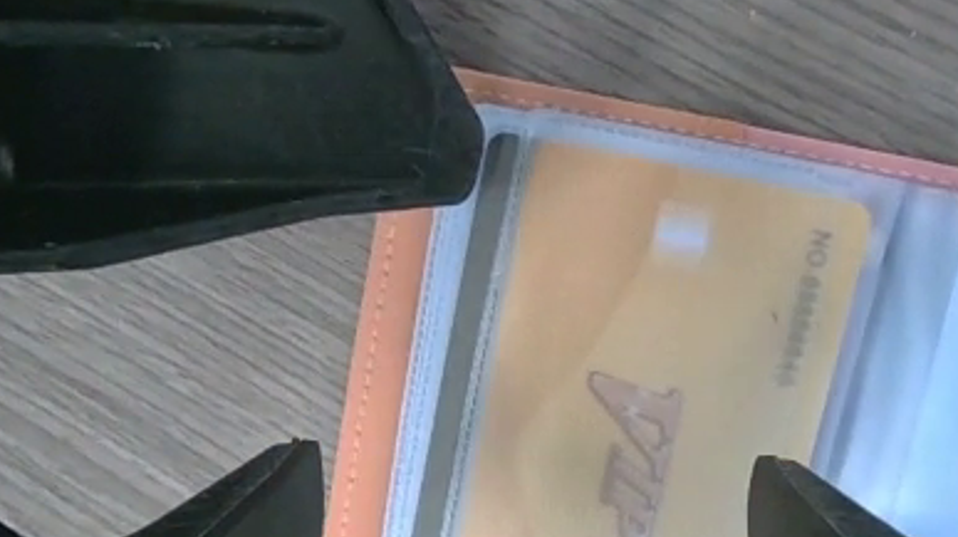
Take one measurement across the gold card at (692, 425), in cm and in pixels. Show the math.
Physical size: about 5.8 cm
Edges: (484, 372), (807, 455)
Apparent size = sqrt((807 - 484)^2 + (455 - 372)^2) = 333 px
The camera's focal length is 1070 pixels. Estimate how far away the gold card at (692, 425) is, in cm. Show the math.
Depth = focal length * physical size / apparent size = 1070 * 5.8 / 333 = 18.6 cm
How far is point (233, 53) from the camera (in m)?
0.13
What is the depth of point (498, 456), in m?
0.19
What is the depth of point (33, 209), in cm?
11.3
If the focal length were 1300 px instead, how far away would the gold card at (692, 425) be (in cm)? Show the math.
Depth = focal length * physical size / apparent size = 1300 * 5.8 / 333 = 22.6 cm
